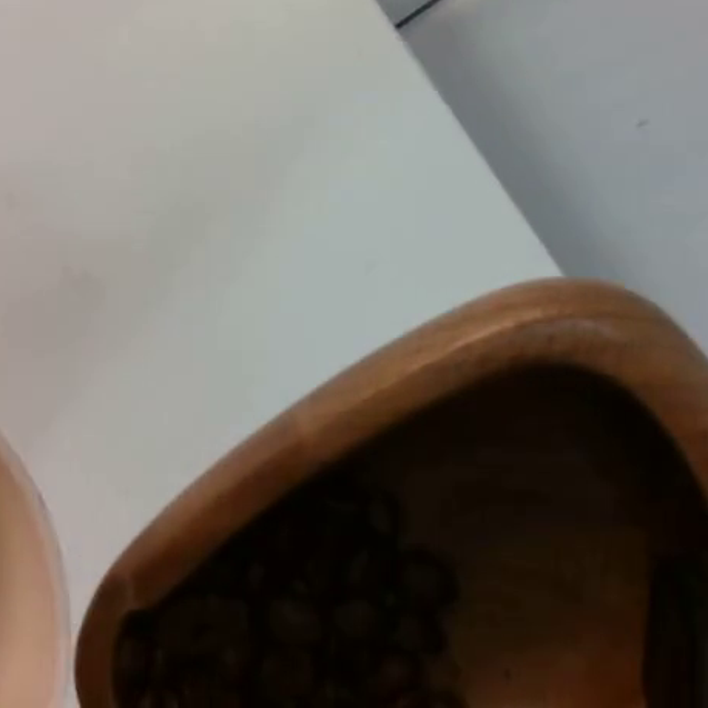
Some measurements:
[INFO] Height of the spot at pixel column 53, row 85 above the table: 0.00 m
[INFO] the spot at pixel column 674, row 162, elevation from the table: 0.08 m
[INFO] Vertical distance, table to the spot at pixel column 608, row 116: 0.06 m
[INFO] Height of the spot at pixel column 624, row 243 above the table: 0.02 m
